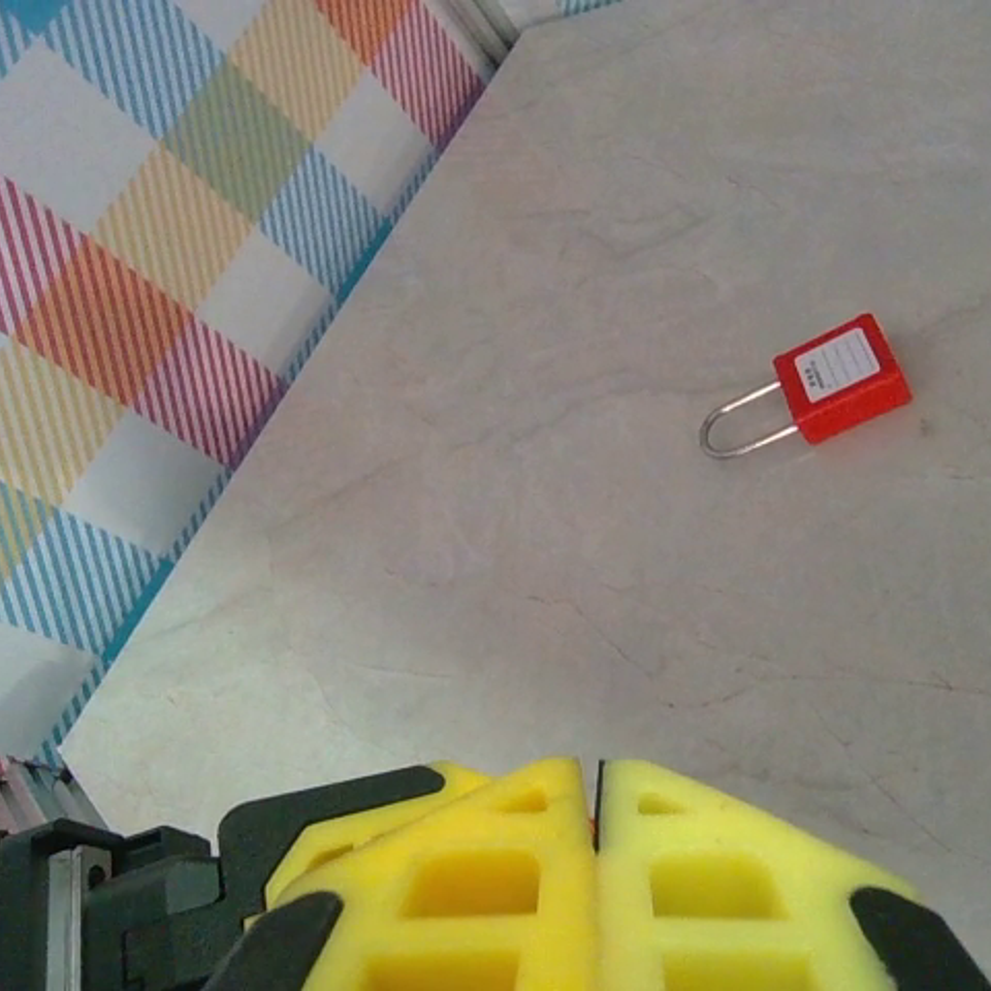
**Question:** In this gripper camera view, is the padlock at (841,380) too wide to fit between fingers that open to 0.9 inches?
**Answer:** yes

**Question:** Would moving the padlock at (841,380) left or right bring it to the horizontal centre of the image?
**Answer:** left

